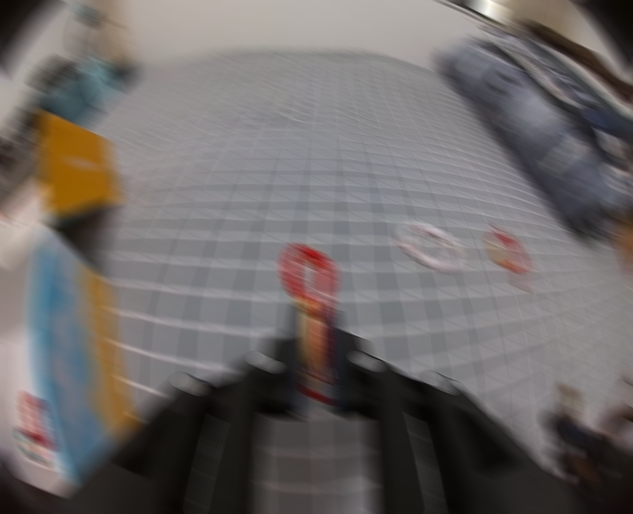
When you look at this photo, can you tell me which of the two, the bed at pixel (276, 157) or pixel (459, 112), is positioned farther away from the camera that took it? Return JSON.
{"estimate": "pixel (459, 112)"}
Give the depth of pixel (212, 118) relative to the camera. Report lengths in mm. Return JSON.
{"estimate_mm": 466}
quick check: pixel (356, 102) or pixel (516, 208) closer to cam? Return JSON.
{"estimate": "pixel (516, 208)"}
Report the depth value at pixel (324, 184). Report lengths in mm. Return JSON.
{"estimate_mm": 342}
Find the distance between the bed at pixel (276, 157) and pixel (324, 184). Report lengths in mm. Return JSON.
{"estimate_mm": 103}
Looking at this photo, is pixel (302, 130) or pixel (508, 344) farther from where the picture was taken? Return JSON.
{"estimate": "pixel (302, 130)"}
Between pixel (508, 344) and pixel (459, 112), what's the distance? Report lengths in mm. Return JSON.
{"estimate_mm": 759}
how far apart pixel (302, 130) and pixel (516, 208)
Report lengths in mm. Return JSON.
{"estimate_mm": 465}
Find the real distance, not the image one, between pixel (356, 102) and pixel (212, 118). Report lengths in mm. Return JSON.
{"estimate_mm": 372}
